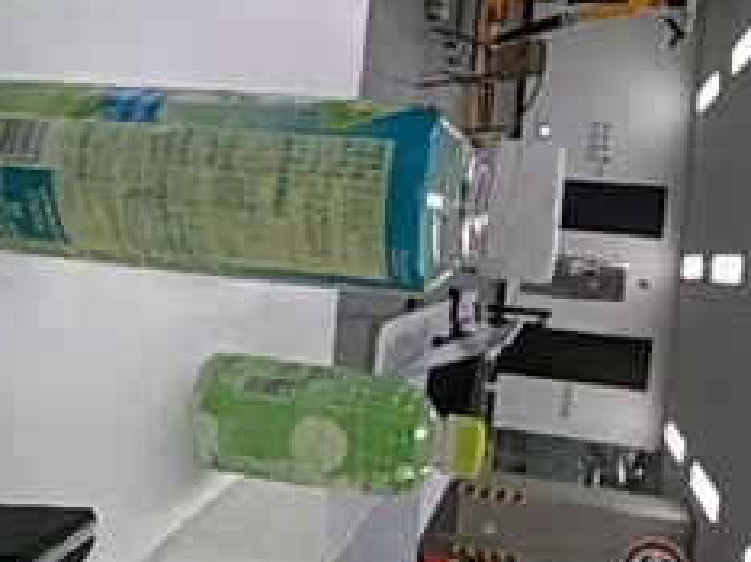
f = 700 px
At full length, the bottle at (x=296, y=422) measures close to 0.16 m.
A grasp on the bottle at (x=296, y=422) requires a jaw opening of about 0.06 m.
Along the camera's viewing axis, the bottle at (x=296, y=422) is 0.36 m out.
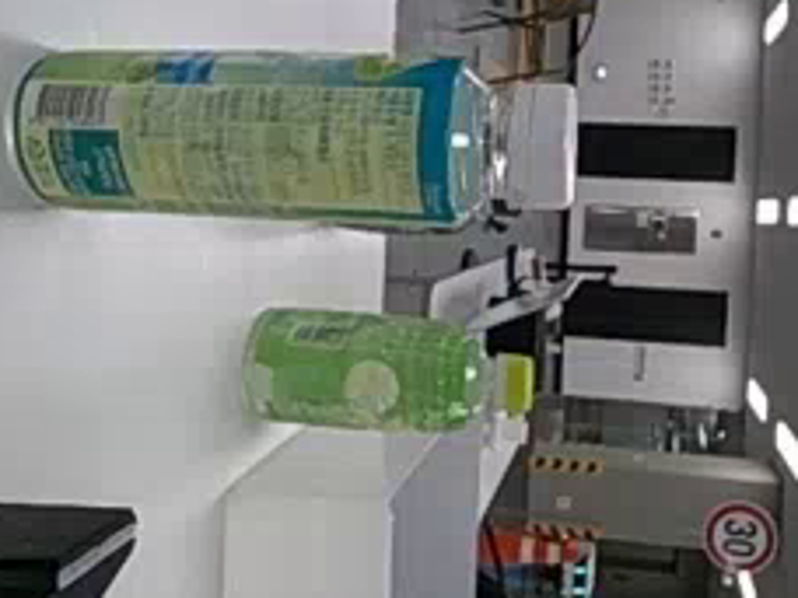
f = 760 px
Along the camera's viewing axis, the bottle at (x=369, y=141) is 0.23 m out.
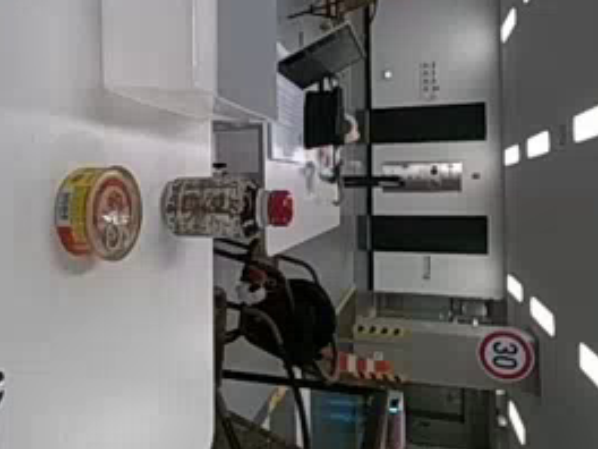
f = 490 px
Along the camera's viewing axis, the bottle is 0.51 m out.
